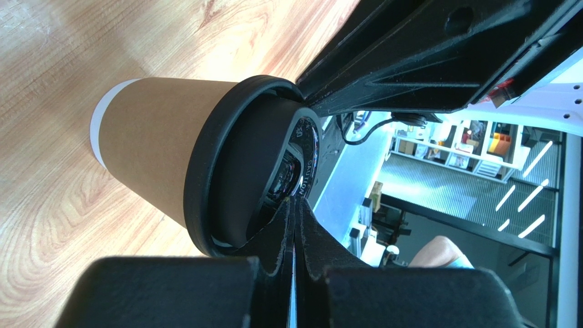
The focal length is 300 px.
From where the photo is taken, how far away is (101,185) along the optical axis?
0.17 m

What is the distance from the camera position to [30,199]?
5.42 inches

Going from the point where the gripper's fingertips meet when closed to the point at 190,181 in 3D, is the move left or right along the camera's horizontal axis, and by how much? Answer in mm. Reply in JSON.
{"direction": "left", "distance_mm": 37}

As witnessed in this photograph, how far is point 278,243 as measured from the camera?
8.7 centimetres

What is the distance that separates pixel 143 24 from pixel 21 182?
0.10 metres

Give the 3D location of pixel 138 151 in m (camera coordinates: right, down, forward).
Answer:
(-0.069, -0.007, 0.129)

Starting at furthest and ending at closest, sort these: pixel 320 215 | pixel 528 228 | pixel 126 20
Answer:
pixel 528 228 → pixel 320 215 → pixel 126 20

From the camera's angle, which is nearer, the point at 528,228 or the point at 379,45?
the point at 379,45

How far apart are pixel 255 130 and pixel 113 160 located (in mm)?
81

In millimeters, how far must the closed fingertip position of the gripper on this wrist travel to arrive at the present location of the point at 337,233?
610

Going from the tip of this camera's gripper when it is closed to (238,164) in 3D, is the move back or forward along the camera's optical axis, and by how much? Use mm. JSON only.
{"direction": "back", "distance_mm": 40}

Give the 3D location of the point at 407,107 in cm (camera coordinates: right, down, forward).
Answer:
(5.7, -3.0, 15.0)

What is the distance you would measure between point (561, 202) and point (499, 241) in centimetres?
81.9

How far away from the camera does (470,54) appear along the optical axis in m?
0.12

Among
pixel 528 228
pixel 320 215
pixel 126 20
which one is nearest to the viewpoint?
pixel 126 20

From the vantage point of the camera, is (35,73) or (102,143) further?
(102,143)

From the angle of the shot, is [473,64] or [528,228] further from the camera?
[528,228]

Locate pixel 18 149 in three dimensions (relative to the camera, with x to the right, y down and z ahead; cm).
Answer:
(-12.1, -0.8, 12.8)

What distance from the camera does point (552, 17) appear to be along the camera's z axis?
0.09m

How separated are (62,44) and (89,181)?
69 mm

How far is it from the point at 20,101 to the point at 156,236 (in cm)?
12.1

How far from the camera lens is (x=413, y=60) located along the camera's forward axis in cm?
11.1

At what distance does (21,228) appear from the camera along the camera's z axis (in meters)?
0.14

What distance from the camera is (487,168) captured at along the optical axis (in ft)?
13.30

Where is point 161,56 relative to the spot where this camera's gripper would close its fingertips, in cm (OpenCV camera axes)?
(-8.0, -8.5, 2.7)

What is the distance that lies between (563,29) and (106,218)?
0.767 feet

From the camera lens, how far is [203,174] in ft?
0.34
